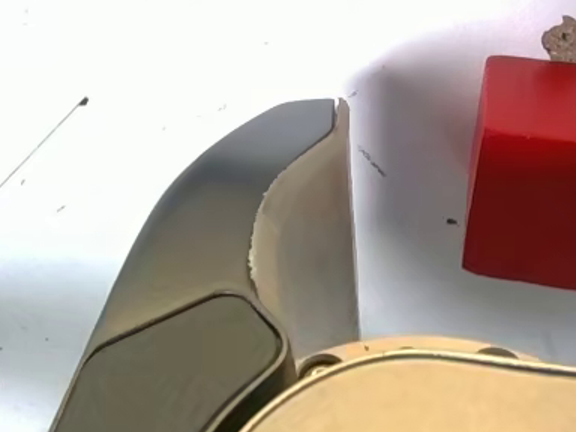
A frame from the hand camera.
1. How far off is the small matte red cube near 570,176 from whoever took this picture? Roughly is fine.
11 cm
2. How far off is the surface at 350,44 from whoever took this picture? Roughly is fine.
15 cm
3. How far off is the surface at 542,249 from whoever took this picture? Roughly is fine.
12 cm
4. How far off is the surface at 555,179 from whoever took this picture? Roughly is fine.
11 cm
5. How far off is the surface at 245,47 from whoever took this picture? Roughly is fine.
16 cm
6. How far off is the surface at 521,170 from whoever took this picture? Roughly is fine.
11 cm
